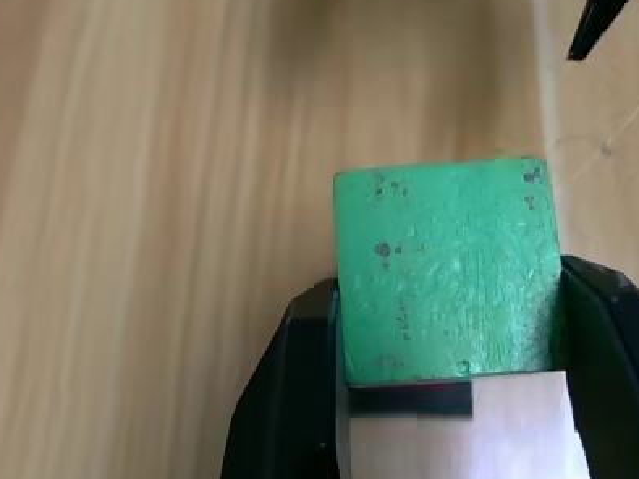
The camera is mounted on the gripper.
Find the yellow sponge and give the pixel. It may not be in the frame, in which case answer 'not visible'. not visible
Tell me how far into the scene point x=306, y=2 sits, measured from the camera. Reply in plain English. Close to 0.290 meters.
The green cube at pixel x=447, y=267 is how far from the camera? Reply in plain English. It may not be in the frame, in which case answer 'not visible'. I'd say 0.117 meters.
